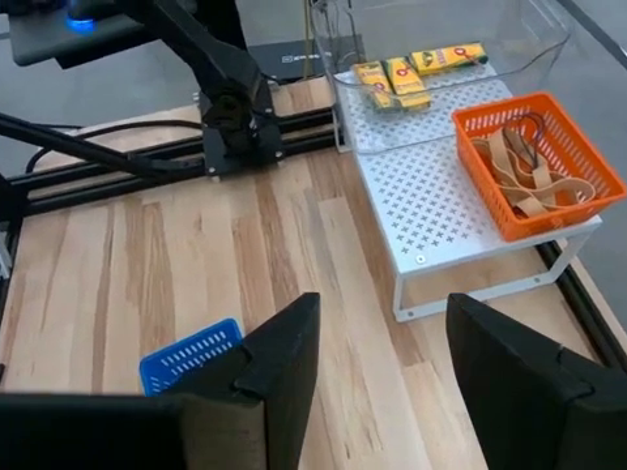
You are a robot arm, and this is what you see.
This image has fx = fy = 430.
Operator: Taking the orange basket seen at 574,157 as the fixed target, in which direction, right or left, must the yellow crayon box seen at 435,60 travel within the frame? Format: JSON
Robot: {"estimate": "right"}
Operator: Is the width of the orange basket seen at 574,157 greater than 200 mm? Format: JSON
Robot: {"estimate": false}
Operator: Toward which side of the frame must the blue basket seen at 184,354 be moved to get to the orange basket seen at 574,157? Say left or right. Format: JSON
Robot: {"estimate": "right"}
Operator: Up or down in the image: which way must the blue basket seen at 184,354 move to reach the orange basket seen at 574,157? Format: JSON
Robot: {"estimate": "up"}
